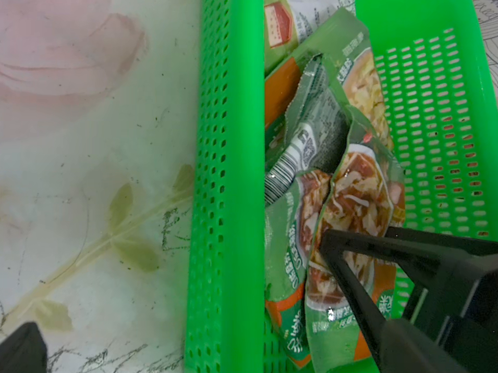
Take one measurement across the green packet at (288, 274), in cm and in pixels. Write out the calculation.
Physical size ≈ 9.5 cm
Edge pixels: (281, 343), (300, 173)
Apparent size = sqrt((300 - 281)^2 + (343 - 173)^2) = 171 px
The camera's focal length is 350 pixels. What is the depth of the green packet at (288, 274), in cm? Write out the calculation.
Depth = focal length * physical size / apparent size = 350 * 9.5 / 171 = 19.4 cm
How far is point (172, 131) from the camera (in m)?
0.227
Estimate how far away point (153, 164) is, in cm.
21.5
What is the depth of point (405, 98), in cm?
32.8
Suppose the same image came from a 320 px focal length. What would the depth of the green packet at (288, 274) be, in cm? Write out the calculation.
Depth = focal length * physical size / apparent size = 320 * 9.5 / 171 = 17.8 cm
